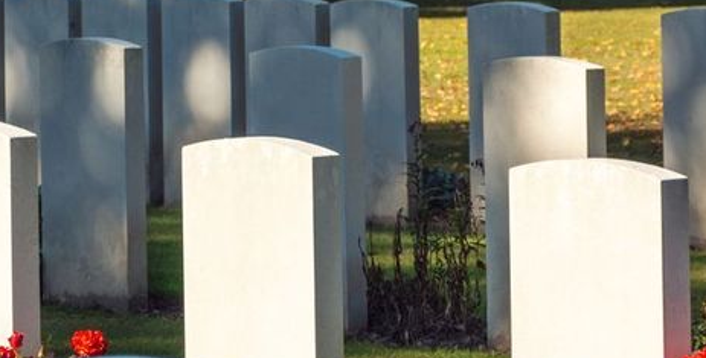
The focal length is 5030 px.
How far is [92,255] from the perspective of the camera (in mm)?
19049

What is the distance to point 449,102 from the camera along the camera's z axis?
32281 mm

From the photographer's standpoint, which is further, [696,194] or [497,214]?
[696,194]

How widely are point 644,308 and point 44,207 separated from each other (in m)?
7.56

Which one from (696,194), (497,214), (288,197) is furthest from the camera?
(696,194)

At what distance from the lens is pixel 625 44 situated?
39.6 m

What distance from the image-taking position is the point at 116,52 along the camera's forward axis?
19.3 metres

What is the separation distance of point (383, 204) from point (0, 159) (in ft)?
30.0

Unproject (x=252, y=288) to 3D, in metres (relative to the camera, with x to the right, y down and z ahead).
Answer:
(-0.26, 0.29, 13.21)

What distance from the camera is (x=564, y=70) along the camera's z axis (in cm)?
1717

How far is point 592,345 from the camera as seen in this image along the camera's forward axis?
12.1m

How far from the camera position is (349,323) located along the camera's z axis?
59.9 feet

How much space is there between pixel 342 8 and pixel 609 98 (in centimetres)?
897

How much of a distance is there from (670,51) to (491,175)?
15.3ft

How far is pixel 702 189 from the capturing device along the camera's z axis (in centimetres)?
2174

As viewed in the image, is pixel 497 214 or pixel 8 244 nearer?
pixel 8 244

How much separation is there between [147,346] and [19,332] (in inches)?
151

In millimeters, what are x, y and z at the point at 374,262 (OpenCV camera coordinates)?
(81, 319, 19133)

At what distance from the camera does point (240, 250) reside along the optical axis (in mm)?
13314

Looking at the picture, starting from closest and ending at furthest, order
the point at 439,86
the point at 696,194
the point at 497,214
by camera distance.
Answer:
the point at 497,214 → the point at 696,194 → the point at 439,86

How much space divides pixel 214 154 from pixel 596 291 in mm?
1701

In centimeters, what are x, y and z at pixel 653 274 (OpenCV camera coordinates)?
(71, 23, 1190)
